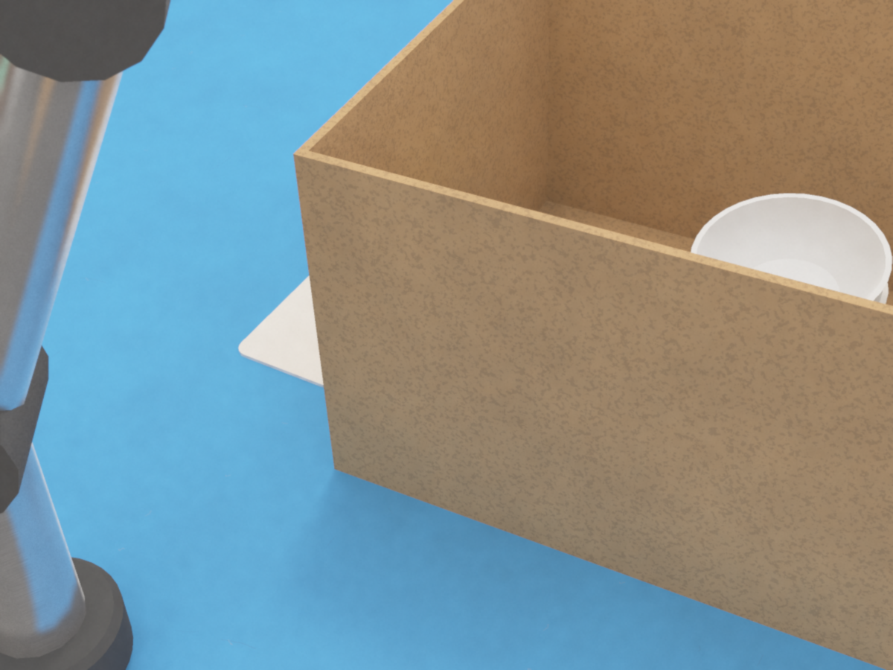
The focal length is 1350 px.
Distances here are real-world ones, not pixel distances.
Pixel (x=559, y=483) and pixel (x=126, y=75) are 24.7 inches apart.
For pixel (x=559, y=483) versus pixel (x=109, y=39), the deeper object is pixel (x=559, y=483).
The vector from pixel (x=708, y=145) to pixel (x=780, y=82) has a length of 2.8 inches.
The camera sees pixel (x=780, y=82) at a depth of 33.0 inches.
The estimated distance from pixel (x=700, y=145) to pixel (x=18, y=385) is 19.9 inches.
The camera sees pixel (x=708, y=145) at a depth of 35.0 inches.
